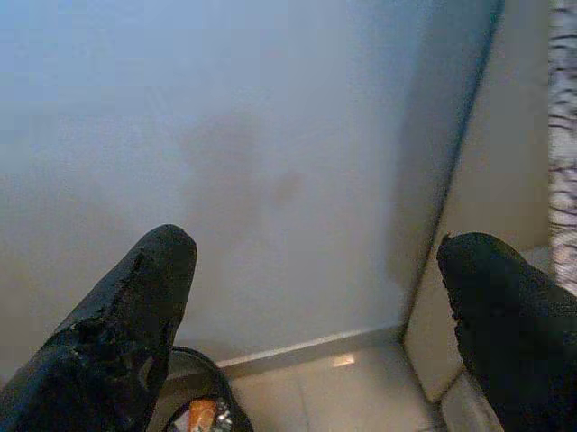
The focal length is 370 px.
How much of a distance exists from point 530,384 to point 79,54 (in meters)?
0.324

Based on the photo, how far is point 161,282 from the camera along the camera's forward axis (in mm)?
79

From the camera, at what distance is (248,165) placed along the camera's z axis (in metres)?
0.382

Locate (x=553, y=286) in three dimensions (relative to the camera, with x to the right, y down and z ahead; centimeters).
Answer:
(5.1, 1.5, 7.1)

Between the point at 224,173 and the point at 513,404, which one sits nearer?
the point at 513,404

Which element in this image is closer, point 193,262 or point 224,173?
point 193,262

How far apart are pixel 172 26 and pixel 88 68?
7.5 cm

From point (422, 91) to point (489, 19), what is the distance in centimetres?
7.5

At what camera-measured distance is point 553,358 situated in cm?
6.1

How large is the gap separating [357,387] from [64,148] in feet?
2.359

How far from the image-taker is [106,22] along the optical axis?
0.259 metres

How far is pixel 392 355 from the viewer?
80.9cm

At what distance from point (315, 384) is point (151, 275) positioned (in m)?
0.807

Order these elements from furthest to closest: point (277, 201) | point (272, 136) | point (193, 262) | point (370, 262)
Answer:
point (370, 262) → point (277, 201) → point (272, 136) → point (193, 262)

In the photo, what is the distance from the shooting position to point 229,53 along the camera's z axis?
0.291 meters

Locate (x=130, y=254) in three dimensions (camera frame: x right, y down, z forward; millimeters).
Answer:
(-35, 9, 81)

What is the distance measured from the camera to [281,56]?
0.981 feet

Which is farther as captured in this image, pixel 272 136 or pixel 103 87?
pixel 272 136

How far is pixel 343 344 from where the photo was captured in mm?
795

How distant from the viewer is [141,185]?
376 millimetres

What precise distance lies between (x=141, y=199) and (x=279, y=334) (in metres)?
0.429

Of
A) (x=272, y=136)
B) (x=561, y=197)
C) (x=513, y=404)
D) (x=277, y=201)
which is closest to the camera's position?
(x=513, y=404)

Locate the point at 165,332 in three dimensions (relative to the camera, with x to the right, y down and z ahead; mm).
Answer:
(-25, 25, 74)
